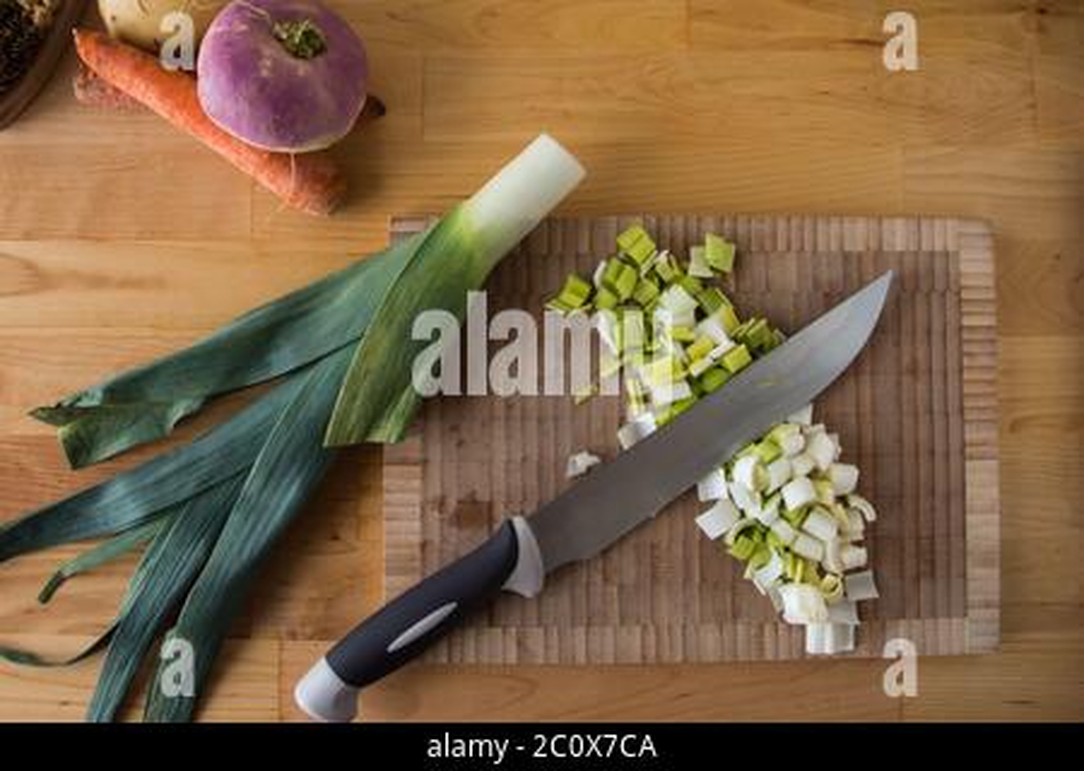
What's the depth of the bamboo cutting board in this frame? (Unit: centimeters) Digits only.
76.2

Checking: how far is the carrot @ [189, 116] from my camera right now? (Unit: centimeters) Digits only.
76.4

Estimate the camera's range to the leek green leaf @ [225, 360]. (Unit: centimeters) Digits only.
75.8

What's the z-distance of the chef's knife from the camera? (Unit: centimeters) Digits only.
74.8

What's the spatial distance between the bamboo cutting board @ [668, 557] and the leek green leaf @ [225, 360]? (Unit: centimeters) Digits only.
22.0

What is the distance between the camera and the spot at [203, 437]? (Unit: centimeters) Digits only.
76.1

How far back from the lens is the spot at [297, 545]? (Unit: centimeters) Digits only.
77.7

distance camera the spot at [328, 560]
(Unit: centimeters) Digits only.
77.8

